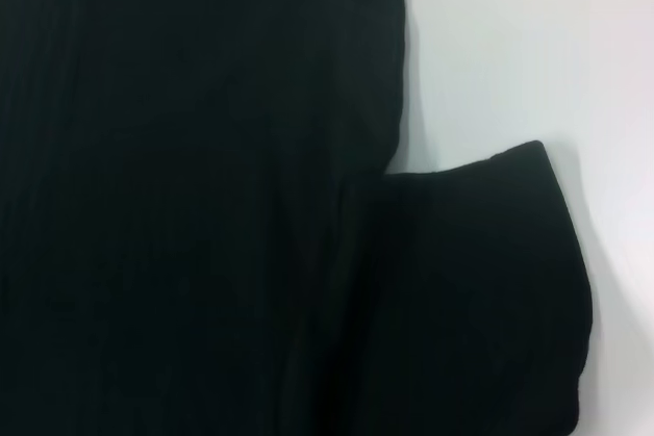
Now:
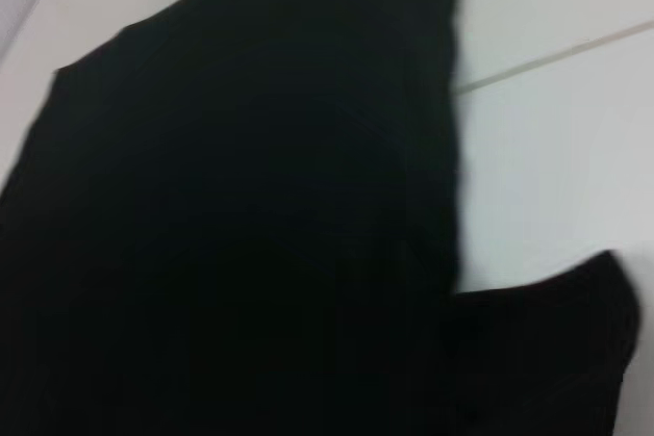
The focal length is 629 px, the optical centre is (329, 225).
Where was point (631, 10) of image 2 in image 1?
out of view
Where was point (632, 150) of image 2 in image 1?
[634, 9]
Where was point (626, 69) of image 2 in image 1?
out of view
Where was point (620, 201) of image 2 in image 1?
[622, 70]
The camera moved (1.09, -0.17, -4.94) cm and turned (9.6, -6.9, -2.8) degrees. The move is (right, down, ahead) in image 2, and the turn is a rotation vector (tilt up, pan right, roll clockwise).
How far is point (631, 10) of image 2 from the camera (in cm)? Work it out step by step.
Same point in image 1: out of view, so can't triangulate
Depth ≈ 32.1 cm
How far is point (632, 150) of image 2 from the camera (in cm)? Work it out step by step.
Same point in image 1: (634, 9)
Lens distortion: small
With the camera's turn undone = (634, 9) rotated by (-9.6, 6.9, 2.8) degrees = (727, 128)
Shift in x = 727 - 632 = 95 px
Pixels from centre = 727 - 329 = 398 px
Depth = (focal length × move right - pixels from centre × move ahead) / shift = (629 × 1.09 - 398 × (-4.94)) / 95 = (685.61 - (-1966.12)) / 95 = 2651.73 / 95 = 27.9 cm
